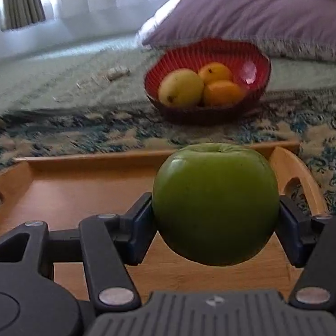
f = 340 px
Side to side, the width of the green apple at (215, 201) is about 0.05m.
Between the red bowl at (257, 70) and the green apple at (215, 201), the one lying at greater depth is the red bowl.
